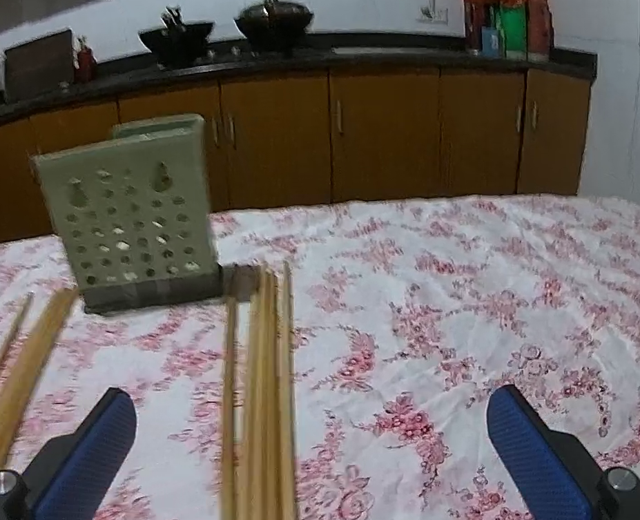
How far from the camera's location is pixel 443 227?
471 millimetres

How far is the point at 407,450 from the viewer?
0.705 ft

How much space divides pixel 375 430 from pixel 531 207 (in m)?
0.426

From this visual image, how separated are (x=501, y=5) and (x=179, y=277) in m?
2.038

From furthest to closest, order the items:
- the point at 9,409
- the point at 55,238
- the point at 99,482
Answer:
the point at 55,238, the point at 9,409, the point at 99,482

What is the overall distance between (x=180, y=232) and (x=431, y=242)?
25.6 cm

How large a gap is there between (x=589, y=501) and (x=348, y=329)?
256mm

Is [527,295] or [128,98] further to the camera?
[128,98]

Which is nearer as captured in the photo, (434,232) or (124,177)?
(124,177)

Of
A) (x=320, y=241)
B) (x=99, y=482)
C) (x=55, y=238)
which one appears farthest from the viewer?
(x=55, y=238)

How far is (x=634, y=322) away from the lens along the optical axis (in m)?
0.294

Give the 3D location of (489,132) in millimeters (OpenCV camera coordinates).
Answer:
(686, -520, 1567)

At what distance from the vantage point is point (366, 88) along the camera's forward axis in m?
1.442

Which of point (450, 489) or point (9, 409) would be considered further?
point (9, 409)

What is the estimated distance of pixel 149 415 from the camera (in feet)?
0.787

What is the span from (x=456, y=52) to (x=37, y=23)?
2048mm

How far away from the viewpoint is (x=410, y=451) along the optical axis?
0.215m

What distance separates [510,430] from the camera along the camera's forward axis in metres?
0.099

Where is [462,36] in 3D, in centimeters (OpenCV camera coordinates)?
(73.5, -115.5, 189.1)

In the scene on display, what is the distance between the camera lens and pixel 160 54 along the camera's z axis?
148.0cm

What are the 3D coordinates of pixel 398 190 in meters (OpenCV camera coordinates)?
(0.308, -0.274, 1.649)

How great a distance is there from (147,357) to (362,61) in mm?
1382

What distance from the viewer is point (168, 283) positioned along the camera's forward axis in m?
0.342
